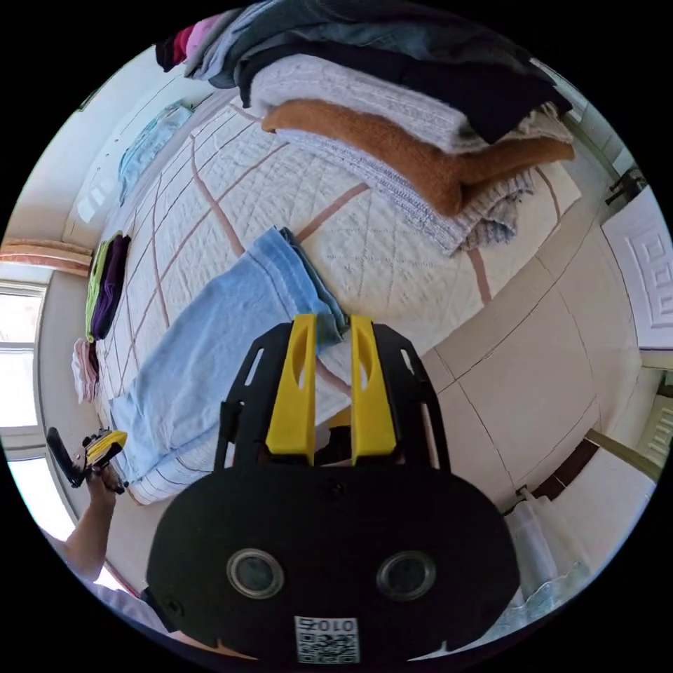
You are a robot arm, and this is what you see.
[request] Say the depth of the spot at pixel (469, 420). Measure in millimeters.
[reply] 754 millimeters
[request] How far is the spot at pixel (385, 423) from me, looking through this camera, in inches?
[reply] 2.6 inches
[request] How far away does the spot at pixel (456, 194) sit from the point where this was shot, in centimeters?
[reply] 9.4 centimeters
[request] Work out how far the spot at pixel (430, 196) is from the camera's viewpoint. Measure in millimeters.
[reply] 106 millimeters
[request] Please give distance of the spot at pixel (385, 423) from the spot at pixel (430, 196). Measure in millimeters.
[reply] 147 millimeters
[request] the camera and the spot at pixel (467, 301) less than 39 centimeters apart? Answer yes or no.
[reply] Yes
